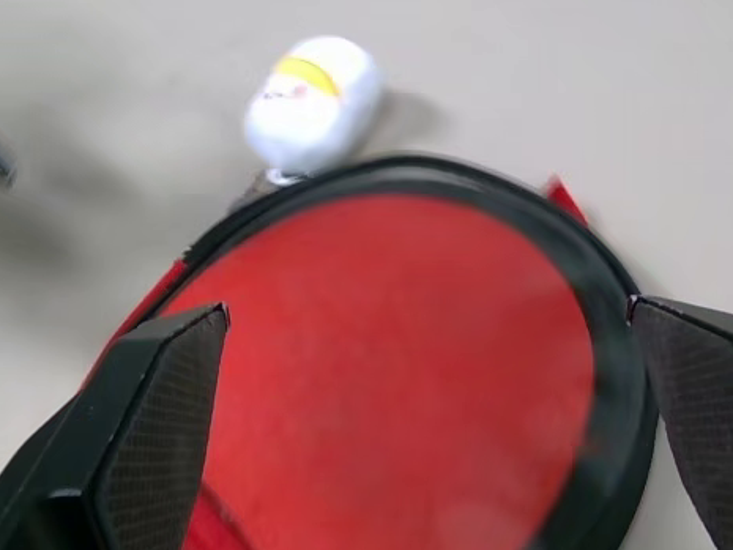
What is the direct line distance between the surface at x=467, y=451 and the surface at x=426, y=82?
A) 19.3 centimetres
B) 8.8 centimetres
Answer: A
Tell me the distance from the viewpoint to the surface at x=186, y=182.
A) 29.0 centimetres
B) 59.3 centimetres
Answer: A
distance from camera to the surface at x=426, y=82?
A) 14.2 centimetres
B) 67.3 centimetres
C) 31.0 centimetres
Answer: C
how far away is the surface at x=535, y=405 from the camera in this shot
A) 19.1 centimetres
B) 10.2 centimetres
C) 35.9 centimetres
D) 67.3 centimetres
Answer: A
Estimate the true distance between the surface at x=347, y=78 and the surface at x=426, y=218.
A) 8.2 centimetres
B) 1.8 centimetres
C) 3.9 centimetres
D) 17.5 centimetres
Answer: A
Say the depth of the surface at x=281, y=81.
A) 28.0 centimetres
B) 49.7 centimetres
Answer: A
